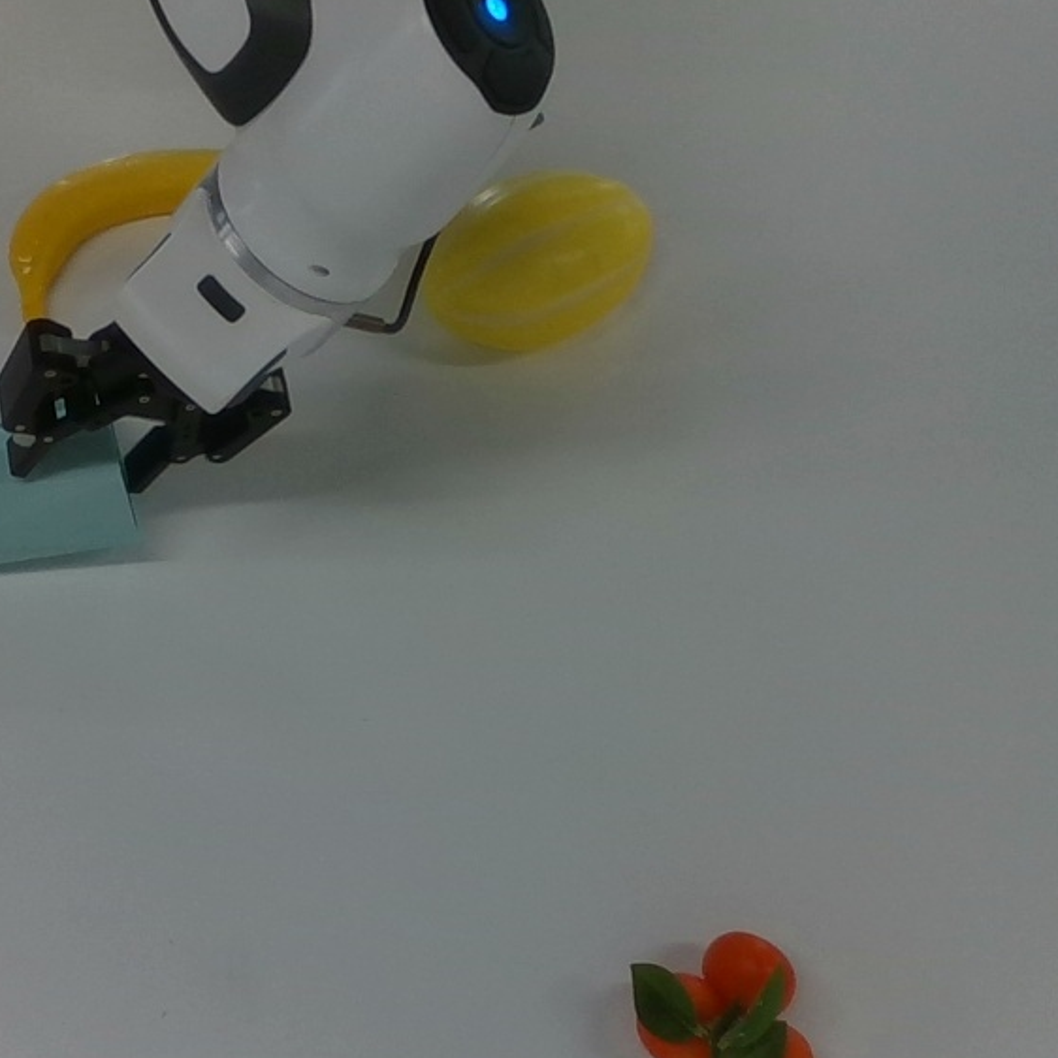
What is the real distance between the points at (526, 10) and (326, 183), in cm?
9.8
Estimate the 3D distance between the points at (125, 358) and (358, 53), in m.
0.21
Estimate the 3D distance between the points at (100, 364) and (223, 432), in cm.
10.9
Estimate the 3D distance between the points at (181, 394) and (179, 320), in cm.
8.9
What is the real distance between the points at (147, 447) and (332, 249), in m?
0.24
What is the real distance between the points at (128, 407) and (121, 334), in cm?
4.3
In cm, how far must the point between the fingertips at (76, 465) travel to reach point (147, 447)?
3.9
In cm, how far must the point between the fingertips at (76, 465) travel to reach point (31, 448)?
4.6
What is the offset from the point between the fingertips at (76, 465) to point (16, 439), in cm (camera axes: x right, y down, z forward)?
-2.3, -1.0, -4.4
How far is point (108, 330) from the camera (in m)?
0.78
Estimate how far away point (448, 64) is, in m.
0.60
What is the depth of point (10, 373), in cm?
79.9
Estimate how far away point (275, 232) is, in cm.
67.4
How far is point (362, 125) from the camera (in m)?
0.62
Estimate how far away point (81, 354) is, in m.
0.77
